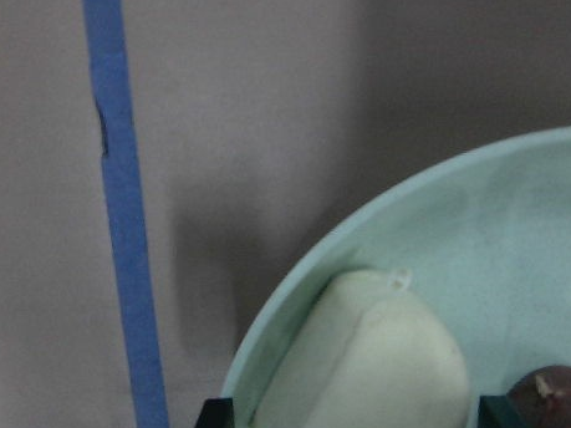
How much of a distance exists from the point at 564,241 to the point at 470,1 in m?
0.07

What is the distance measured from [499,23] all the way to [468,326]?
8.5cm

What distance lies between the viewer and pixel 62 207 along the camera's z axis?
0.548 feet

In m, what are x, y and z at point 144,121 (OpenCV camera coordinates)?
(-0.038, -0.025, 0.160)

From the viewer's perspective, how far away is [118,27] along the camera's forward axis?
0.15 metres

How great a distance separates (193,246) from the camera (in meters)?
0.17

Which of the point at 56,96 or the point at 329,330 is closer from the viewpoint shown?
the point at 329,330

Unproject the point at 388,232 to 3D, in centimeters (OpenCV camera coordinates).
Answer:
(2.7, 0.5, 15.0)

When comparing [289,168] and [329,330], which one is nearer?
[329,330]

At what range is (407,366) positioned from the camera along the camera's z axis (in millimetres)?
131

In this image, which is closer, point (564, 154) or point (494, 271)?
point (564, 154)

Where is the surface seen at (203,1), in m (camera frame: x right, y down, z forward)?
(-0.021, -0.055, 0.151)

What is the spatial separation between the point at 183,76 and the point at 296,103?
0.103 ft

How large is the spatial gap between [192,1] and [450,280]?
10.4 cm

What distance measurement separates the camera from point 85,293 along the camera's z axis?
17.3 centimetres

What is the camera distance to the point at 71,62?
157 mm

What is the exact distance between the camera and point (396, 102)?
0.15 meters

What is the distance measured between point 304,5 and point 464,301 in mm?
94

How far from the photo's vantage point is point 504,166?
0.450ft

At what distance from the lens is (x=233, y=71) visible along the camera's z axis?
0.509 ft

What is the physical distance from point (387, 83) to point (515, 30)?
36 millimetres
